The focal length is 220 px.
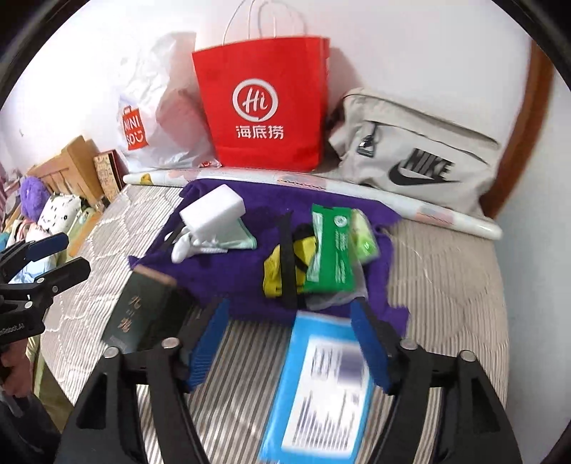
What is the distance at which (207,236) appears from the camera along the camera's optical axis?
278 mm

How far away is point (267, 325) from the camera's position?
0.857 ft

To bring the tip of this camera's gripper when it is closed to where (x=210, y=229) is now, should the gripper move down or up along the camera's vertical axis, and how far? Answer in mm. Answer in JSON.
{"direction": "up", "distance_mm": 54}

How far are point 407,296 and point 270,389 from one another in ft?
0.725

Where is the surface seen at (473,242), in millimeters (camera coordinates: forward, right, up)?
(325, 364, 0)

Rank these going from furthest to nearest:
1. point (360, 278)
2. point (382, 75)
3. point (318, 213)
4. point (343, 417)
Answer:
point (382, 75)
point (318, 213)
point (360, 278)
point (343, 417)

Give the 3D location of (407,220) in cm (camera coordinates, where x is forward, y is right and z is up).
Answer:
(35.8, 21.3, 4.0)

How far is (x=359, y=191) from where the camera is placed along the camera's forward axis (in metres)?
0.346

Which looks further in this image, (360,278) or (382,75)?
(382,75)

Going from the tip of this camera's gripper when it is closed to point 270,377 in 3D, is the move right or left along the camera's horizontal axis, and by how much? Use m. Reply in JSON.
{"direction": "left", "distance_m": 0.024}

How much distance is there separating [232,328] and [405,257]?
27.6 cm

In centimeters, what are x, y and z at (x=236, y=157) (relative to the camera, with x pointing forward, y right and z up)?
(43.7, -11.6, 18.2)

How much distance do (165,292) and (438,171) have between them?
1.463 ft

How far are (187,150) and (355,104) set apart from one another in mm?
348

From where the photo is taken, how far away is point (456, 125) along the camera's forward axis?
0.260 m

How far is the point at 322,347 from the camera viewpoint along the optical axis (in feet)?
0.616

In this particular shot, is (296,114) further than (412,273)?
Yes

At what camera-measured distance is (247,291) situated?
0.886 feet

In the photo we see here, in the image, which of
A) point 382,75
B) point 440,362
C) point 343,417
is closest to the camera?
point 440,362

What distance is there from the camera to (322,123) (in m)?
0.360

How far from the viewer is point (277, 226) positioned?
34.7 centimetres

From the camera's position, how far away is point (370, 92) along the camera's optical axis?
0.288 meters

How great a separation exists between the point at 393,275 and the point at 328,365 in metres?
0.179

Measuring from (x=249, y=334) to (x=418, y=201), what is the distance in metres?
0.342

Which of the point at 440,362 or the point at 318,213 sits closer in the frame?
the point at 440,362

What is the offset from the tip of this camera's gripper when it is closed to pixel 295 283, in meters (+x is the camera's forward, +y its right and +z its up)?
(0.126, 0.005, -0.012)

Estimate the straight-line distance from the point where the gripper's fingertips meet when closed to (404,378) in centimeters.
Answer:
8.3
